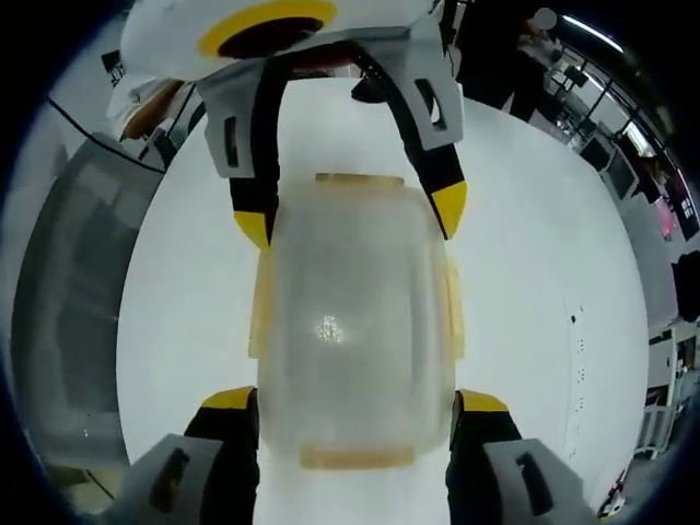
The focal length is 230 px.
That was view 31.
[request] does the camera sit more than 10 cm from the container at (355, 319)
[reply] yes
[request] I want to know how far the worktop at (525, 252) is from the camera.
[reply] Around 22.5 cm.
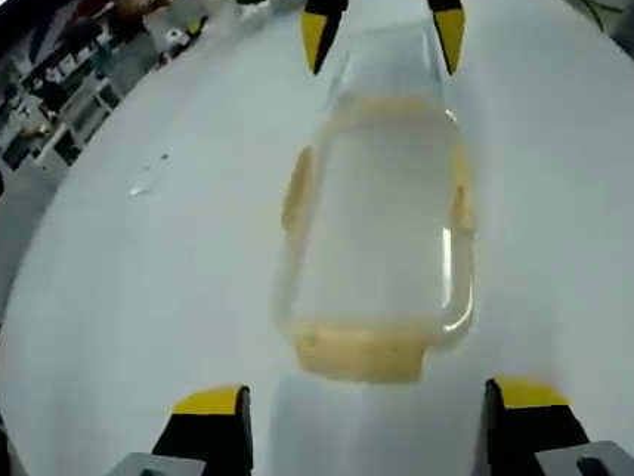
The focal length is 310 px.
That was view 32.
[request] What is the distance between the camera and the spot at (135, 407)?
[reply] 18.5 cm from the camera.
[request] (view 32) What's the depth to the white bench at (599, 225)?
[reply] Approximately 12.9 cm.
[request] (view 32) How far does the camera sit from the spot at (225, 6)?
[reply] 73.0 cm, roughly.
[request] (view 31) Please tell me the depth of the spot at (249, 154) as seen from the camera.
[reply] I'd estimate 9.4 cm.
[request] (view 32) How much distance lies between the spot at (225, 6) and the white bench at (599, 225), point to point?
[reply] I get 102.3 cm.
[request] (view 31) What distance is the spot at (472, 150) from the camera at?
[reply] 28.1 cm or so.
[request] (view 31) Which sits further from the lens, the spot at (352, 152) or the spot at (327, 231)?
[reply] the spot at (352, 152)
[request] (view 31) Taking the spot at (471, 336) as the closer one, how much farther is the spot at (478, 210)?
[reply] Something like 4.9 cm.
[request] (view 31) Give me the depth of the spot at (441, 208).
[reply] It's roughly 11.6 cm from the lens.
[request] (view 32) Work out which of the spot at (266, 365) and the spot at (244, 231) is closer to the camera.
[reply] The spot at (266, 365), it seems.
